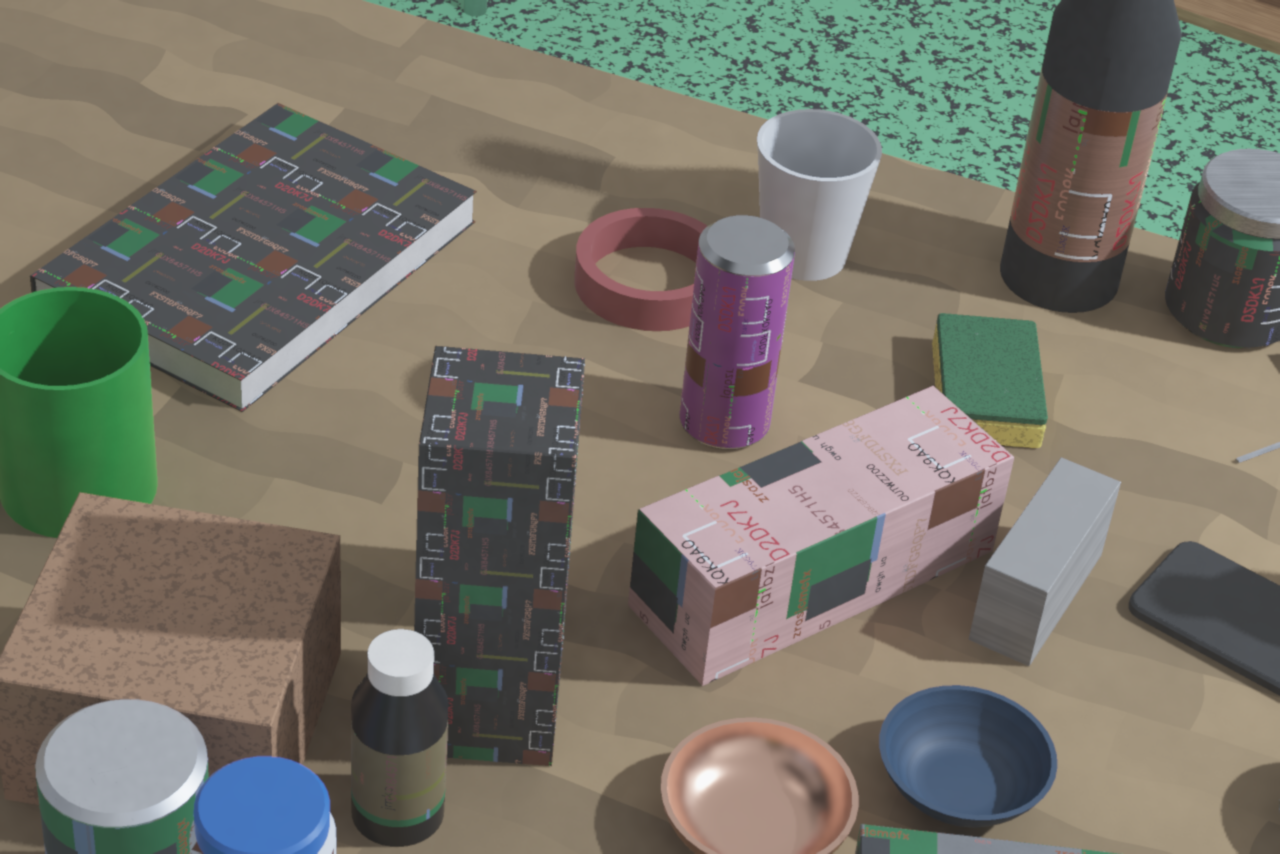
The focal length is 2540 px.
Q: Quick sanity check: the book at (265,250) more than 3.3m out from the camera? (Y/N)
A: N
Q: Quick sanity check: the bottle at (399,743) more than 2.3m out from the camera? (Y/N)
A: N
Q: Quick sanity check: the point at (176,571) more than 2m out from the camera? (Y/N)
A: N
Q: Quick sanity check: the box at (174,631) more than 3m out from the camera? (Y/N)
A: N
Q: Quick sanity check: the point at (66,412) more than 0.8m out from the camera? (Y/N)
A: Y
